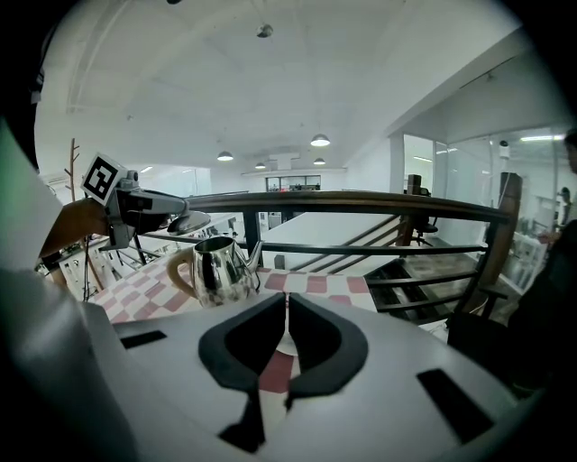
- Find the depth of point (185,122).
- Depth: 101.3 inches.
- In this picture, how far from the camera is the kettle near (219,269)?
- Around 10.6 inches.
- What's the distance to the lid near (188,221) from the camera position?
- 9.2 inches.
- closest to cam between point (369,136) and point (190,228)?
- Going with point (190,228).
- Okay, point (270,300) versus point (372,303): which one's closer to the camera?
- Point (270,300) is in front.
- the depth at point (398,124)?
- Estimated at 62.9 inches.
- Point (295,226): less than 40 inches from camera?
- no
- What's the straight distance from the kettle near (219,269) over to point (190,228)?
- It comes to 4.1 inches.
